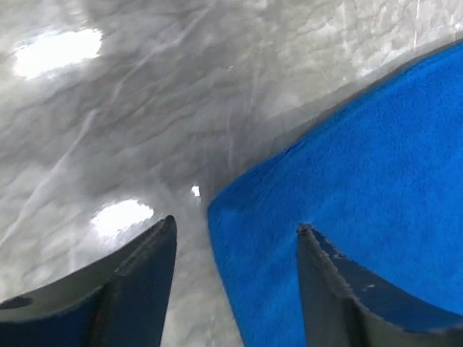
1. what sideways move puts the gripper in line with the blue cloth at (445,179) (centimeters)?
Just about 11.0 centimeters to the right.
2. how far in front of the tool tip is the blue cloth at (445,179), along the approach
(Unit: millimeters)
62 millimeters.
